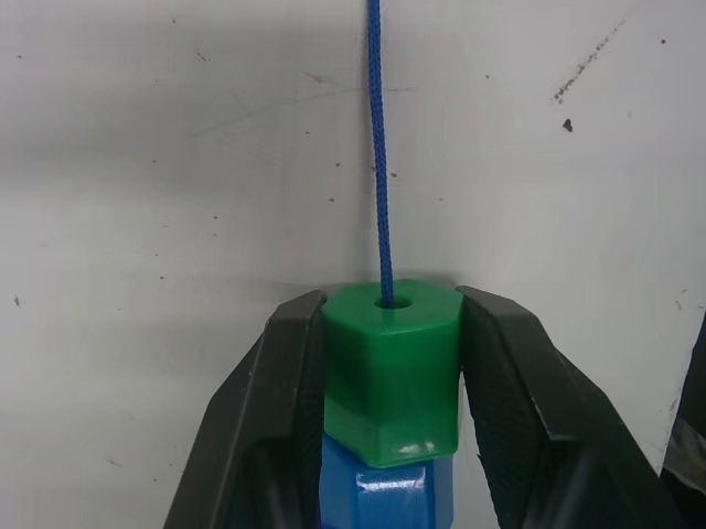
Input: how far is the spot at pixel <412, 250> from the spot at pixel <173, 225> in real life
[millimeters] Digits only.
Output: 57
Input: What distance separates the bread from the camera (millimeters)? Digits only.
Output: bread not visible
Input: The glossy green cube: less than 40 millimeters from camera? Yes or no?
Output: no
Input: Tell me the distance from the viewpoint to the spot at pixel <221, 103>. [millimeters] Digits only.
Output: 96
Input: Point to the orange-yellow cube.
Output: not found
